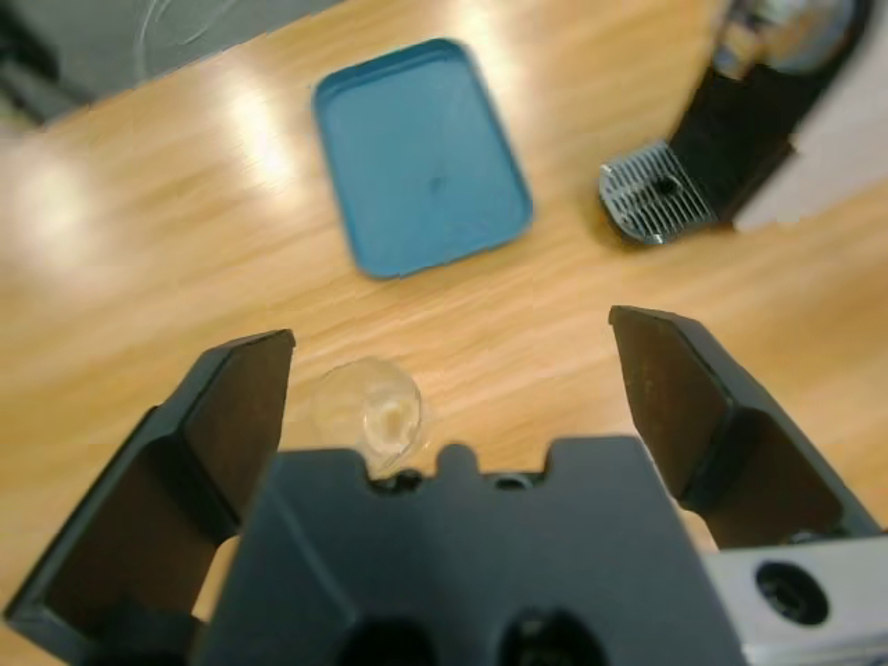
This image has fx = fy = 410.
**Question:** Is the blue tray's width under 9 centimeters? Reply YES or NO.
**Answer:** NO.

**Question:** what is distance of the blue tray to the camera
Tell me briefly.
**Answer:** Around 38.8 centimeters.

